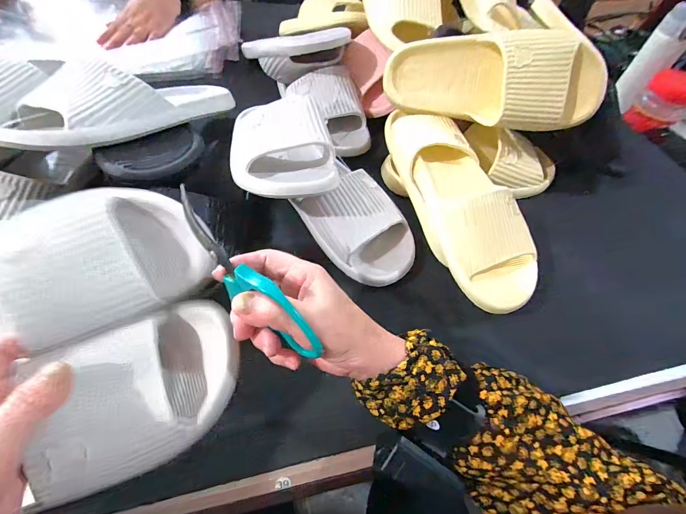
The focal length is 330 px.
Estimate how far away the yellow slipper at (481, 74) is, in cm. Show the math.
Opposite edges: (383, 79), (608, 79)
Real size across the line of sight ≈ 27.9 cm
Size in pixels = 608 − 383 = 225 px
Depth = focal length × real size ÷ size in pixels = 330 × 27.9 ÷ 225 = 40.9 cm
